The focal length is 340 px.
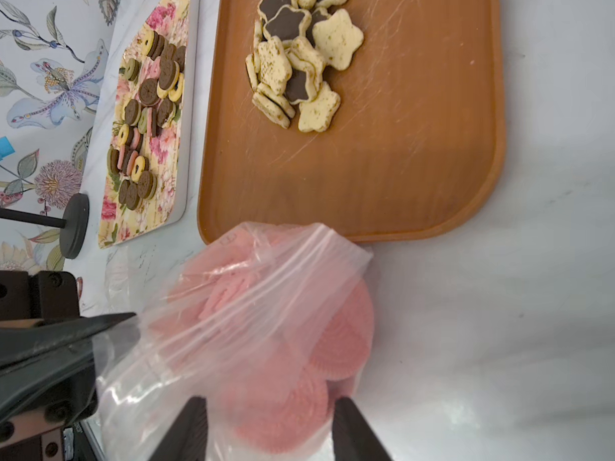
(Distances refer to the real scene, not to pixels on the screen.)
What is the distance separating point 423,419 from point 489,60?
0.15 metres

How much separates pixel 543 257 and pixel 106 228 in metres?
0.48

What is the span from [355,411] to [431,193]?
0.11 meters

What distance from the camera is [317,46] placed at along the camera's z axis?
0.21m

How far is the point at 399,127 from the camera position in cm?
18.2

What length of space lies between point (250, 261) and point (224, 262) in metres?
0.01

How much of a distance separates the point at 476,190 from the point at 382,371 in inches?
3.52

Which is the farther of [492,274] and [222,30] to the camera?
[222,30]

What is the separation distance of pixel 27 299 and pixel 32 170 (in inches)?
23.80

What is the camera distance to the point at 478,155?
0.510 ft

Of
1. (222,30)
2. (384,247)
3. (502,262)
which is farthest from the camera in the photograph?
(222,30)

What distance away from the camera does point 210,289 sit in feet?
0.38

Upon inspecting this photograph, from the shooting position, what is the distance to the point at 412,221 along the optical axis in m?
0.17

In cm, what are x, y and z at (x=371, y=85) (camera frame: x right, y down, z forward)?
(3.5, -7.8, 19.8)

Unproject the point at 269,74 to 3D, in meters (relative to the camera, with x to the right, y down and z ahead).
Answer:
(-0.025, -0.091, 0.210)

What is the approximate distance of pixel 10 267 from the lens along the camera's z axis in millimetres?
583

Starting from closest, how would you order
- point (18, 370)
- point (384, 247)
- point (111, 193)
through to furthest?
1. point (18, 370)
2. point (384, 247)
3. point (111, 193)

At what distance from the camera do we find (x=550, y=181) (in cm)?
14.0

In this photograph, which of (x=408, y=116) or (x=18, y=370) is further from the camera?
(x=408, y=116)

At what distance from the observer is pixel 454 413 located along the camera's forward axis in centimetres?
14.7

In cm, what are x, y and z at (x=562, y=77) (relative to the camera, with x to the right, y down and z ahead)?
(9.8, -5.5, 14.3)

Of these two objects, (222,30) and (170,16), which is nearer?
(222,30)

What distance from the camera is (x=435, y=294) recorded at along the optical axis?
6.27 inches
